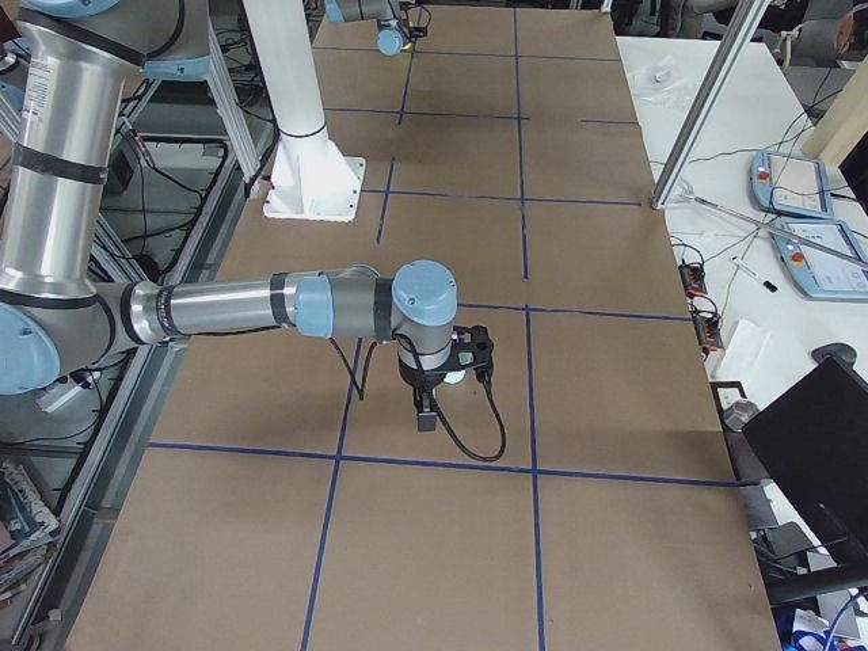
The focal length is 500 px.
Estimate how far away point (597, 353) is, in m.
1.166
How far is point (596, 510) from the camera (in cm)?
96.3
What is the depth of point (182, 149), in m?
2.767
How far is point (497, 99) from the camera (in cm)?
176.9
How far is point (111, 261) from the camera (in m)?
1.784
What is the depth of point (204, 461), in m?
1.017
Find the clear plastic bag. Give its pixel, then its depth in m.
(658, 83), 1.960 m
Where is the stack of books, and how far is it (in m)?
(27, 525), 1.522 m
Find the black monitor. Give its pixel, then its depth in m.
(815, 438), 0.822 m
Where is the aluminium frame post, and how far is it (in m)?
(745, 23), 1.016 m
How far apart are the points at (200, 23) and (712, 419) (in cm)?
116.8
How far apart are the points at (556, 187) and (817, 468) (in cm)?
96.1
